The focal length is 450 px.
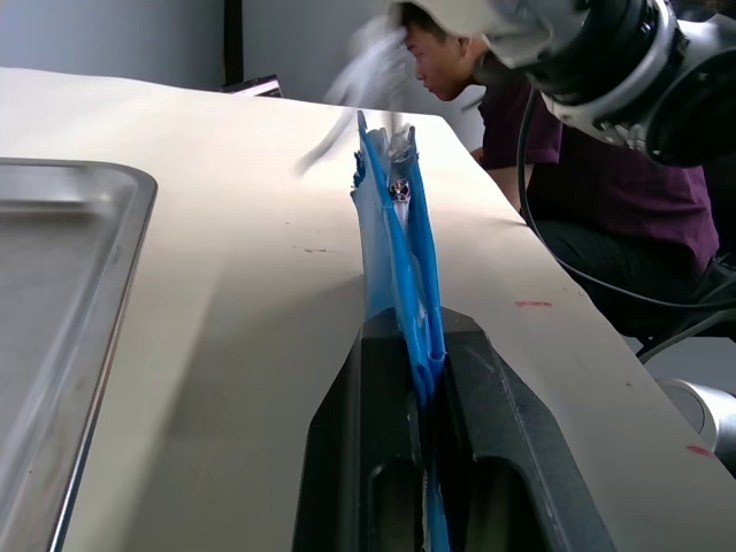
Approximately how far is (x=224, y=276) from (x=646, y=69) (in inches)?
8.86

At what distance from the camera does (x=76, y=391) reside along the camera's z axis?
139 millimetres

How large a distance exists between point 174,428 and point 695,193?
3.370ft

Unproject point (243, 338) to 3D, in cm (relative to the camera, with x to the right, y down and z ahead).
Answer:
(-5.3, 2.5, 18.7)

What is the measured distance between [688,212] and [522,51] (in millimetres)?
883

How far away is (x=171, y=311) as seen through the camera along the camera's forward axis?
19.8cm

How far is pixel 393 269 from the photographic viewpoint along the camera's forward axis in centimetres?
8.6

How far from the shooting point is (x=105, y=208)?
270 millimetres

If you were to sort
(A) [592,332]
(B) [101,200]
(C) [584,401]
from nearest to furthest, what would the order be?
(C) [584,401], (A) [592,332], (B) [101,200]

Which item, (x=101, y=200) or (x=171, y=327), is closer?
(x=171, y=327)

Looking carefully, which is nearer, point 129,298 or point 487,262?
point 129,298

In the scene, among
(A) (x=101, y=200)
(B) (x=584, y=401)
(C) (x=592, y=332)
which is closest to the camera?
(B) (x=584, y=401)

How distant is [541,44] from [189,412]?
0.205 meters

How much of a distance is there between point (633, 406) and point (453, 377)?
15.1cm

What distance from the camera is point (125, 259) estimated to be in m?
0.205

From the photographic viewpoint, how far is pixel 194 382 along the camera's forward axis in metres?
0.165

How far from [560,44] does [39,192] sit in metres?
0.298

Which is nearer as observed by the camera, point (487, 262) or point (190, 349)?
point (190, 349)

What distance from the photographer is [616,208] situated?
2.959 feet

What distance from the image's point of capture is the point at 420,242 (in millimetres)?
93

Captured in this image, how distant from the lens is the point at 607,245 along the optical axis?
922mm

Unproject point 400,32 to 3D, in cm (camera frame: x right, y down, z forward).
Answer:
(1.3, -11.0, 20.1)

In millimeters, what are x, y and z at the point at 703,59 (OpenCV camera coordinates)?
(157, -104, 212)
